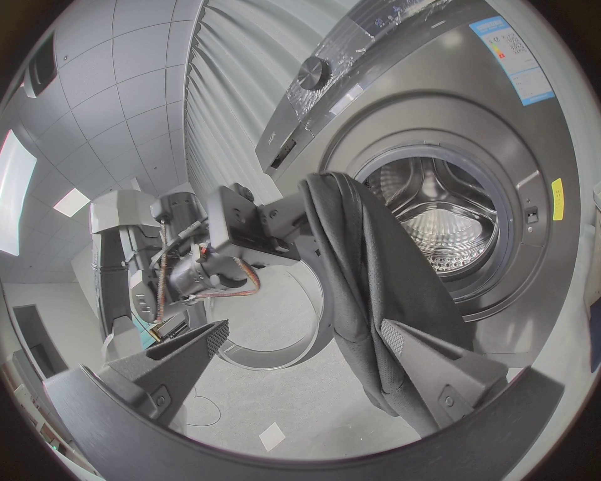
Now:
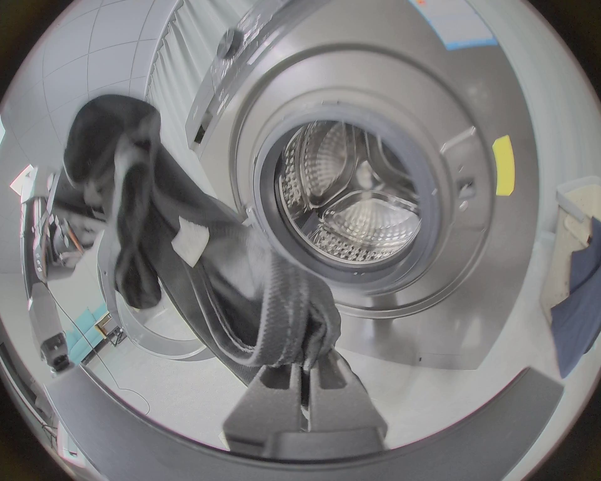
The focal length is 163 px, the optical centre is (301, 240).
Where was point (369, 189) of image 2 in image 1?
[435, 199]
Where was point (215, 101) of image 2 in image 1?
[300, 129]
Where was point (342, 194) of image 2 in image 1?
[408, 204]
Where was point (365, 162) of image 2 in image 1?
[430, 172]
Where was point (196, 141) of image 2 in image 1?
[273, 166]
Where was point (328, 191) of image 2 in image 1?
[395, 201]
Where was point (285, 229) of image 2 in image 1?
hidden
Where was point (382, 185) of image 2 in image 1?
[446, 194]
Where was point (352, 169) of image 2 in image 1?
[419, 181]
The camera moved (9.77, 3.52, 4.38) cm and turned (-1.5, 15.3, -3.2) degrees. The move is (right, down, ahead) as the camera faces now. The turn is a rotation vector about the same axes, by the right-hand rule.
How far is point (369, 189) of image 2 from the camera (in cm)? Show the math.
Match in image 1: (435, 199)
Lens distortion: too large to triangulate
Depth: about 46.4 cm
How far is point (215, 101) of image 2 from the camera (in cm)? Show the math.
Match in image 1: (300, 129)
Lens distortion: too large to triangulate
Depth: about 22.7 cm
